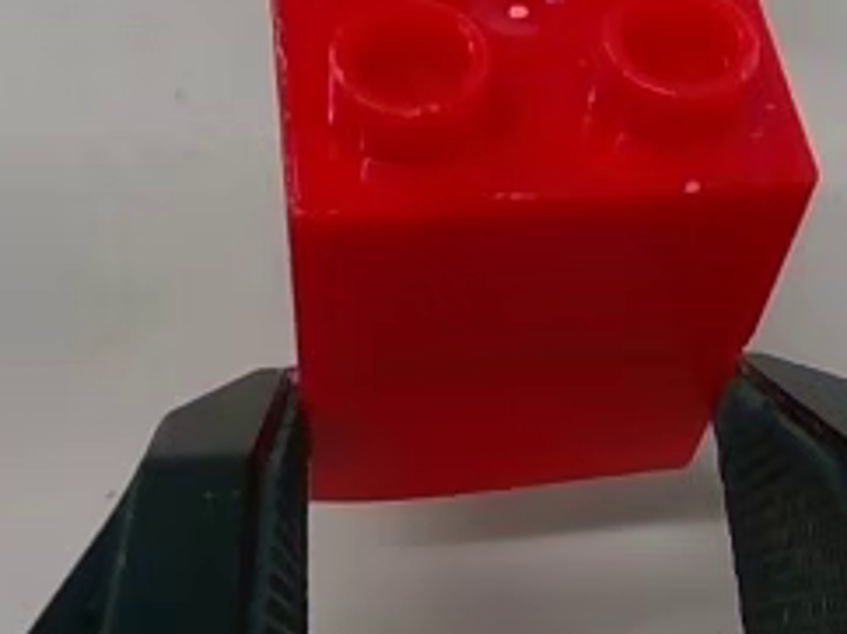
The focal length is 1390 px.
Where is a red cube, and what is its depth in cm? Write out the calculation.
Position in the image: (551, 176)
Endpoints: (284, 171), (804, 131)
Size in the image = √((804 - 284)² + (171 - 131)²) = 522 px
Real size ≈ 3.0 cm
Distance = focal length × real size / size in the image = 1390 × 3.0 / 522 = 8.0 cm
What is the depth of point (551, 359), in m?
0.092
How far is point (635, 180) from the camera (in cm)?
8.0
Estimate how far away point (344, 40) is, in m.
0.081
